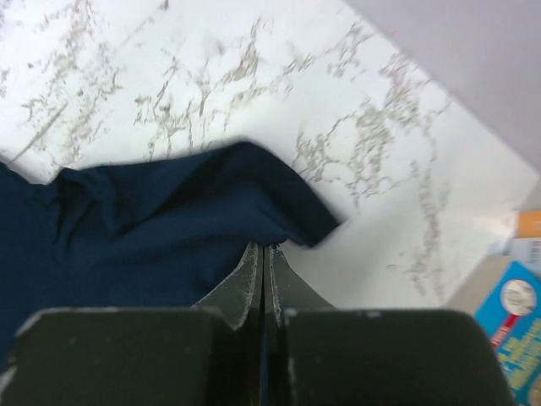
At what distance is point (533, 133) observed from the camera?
215 mm

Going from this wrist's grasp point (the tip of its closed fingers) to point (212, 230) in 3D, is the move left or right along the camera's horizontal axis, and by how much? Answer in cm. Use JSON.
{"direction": "left", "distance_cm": 3.2}

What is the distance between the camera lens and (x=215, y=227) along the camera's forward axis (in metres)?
0.201

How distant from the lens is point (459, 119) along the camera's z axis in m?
0.237

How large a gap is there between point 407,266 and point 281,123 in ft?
0.434

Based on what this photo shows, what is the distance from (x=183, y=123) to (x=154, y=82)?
1.37 inches

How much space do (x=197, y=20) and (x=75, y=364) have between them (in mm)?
243

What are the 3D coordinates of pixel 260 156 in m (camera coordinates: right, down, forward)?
(-0.005, -0.031, 0.217)

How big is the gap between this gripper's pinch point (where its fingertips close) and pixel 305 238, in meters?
0.070

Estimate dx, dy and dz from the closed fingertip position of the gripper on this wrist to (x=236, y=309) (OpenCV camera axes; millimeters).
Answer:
(-6, 4, -72)

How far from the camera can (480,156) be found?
23.7 cm

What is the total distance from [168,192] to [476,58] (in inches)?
8.23

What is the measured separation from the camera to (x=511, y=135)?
9.00 inches

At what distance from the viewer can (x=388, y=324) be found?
0.110 feet

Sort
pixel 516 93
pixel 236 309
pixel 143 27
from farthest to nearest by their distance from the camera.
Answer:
pixel 143 27
pixel 516 93
pixel 236 309

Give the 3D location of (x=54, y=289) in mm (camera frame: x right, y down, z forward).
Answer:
(-138, 55, 210)

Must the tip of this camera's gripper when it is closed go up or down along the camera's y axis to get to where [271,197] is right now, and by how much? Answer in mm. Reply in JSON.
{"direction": "up", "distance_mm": 25}

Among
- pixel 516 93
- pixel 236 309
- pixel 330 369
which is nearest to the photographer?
pixel 330 369

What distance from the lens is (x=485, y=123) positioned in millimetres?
236

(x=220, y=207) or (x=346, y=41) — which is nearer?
(x=220, y=207)

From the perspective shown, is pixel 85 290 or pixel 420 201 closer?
pixel 85 290

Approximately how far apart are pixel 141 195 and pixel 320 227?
0.388 ft

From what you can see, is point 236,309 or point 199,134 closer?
point 236,309

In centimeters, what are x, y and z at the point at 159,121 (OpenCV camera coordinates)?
(-7.3, -5.5, 22.1)

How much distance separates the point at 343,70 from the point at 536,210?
0.563 ft

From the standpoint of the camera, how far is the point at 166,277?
0.212 m

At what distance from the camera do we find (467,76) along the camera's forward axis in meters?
0.217
